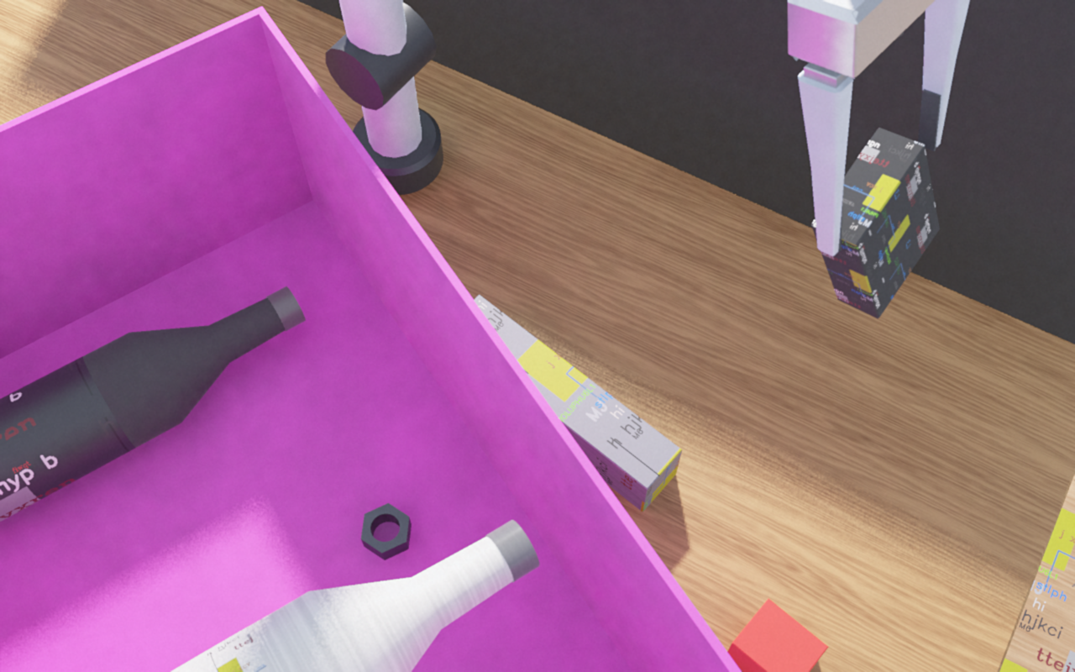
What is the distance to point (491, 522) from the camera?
0.867 metres

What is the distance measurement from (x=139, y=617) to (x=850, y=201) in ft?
1.806

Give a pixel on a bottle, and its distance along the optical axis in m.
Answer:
[121, 398], 0.838 m

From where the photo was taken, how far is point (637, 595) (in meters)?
0.693

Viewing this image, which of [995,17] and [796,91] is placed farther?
[796,91]

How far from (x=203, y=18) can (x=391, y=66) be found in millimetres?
312

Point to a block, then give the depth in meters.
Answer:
[775,643], 0.791 meters

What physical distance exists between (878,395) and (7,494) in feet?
2.069

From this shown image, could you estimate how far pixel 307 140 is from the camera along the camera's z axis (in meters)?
0.888

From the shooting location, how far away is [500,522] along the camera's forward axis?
0.867m

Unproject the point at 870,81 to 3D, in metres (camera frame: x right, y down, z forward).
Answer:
(0.279, -0.213, 1.011)

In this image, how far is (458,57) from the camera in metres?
1.287

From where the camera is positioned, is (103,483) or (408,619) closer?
(408,619)

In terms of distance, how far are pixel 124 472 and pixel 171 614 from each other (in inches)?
4.60

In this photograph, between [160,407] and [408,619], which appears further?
[160,407]

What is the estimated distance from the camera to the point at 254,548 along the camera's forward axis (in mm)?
858

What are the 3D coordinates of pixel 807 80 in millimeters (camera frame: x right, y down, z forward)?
(125, -119, 559)

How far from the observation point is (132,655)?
0.822 m

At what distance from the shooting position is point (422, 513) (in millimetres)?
870
